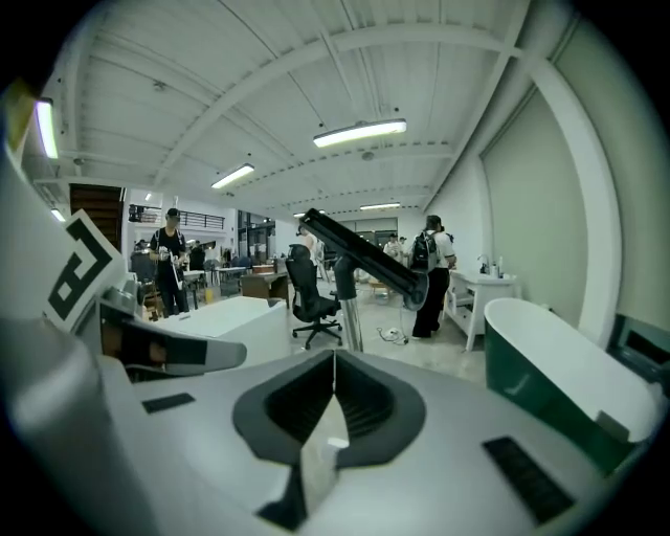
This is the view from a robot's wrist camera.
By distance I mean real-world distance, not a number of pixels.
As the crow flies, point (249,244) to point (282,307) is 396 centimeters.
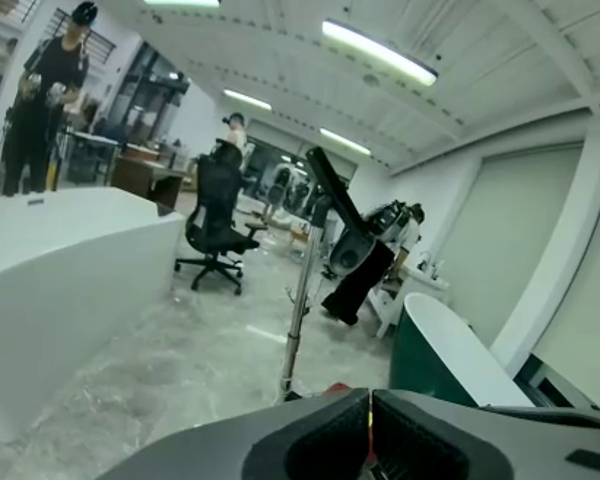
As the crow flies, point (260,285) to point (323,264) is 184 centimeters.
